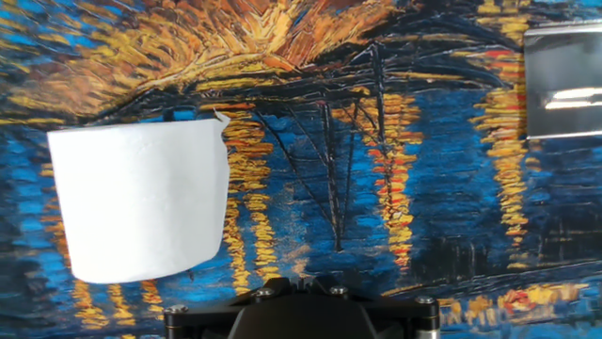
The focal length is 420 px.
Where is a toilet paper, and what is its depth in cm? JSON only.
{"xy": [143, 172], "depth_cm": 29.2}
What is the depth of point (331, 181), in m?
0.40
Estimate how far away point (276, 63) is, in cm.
38.1
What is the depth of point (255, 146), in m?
0.39
